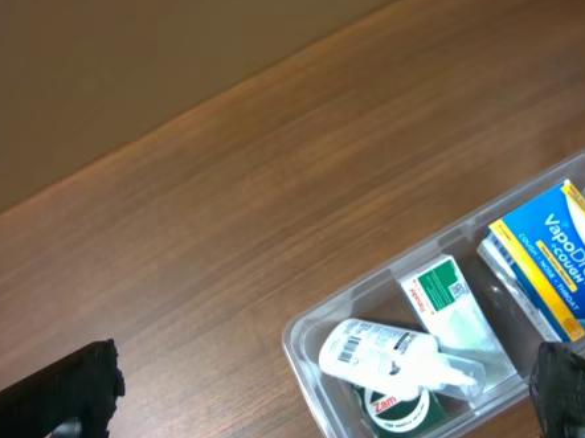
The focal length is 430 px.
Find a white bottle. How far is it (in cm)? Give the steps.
Pixel: (387, 357)
Endpoints: (322, 347), (484, 382)
Size in pixels = sqrt((484 - 322)^2 + (382 - 347)^2) = 166 px
True size: about 14.0 cm
Depth = focal length * true size / size in pixels = 430 * 14.0 / 166 = 36.3 cm
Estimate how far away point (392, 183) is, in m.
0.484
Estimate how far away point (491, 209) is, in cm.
36.4
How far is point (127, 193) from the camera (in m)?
0.542
